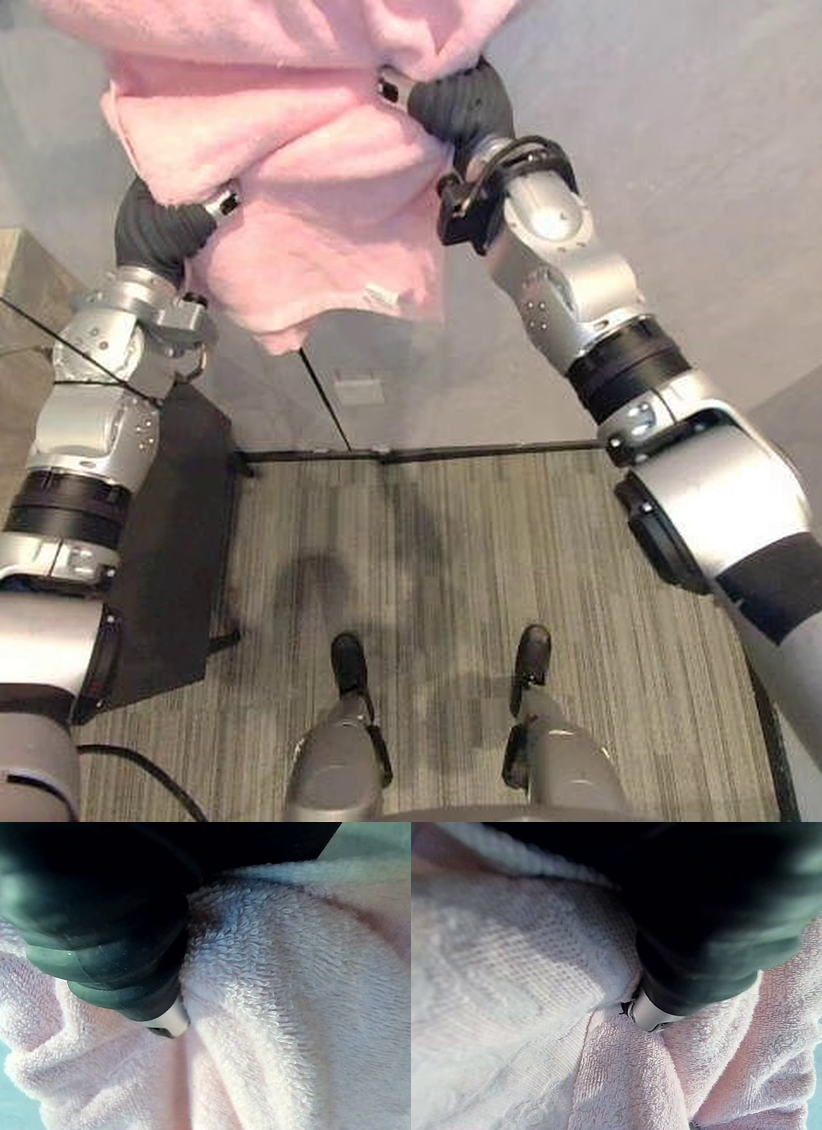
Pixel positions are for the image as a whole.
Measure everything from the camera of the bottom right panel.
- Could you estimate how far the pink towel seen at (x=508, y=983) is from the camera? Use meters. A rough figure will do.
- 0.06 m.
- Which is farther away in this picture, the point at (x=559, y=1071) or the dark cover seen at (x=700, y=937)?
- The point at (x=559, y=1071).
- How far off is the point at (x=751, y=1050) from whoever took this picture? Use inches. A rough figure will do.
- 4 in.
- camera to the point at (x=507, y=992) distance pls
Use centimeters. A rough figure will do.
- 7 cm.
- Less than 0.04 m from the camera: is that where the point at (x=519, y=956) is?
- Nope.
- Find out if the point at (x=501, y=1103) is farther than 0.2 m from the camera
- Nope.
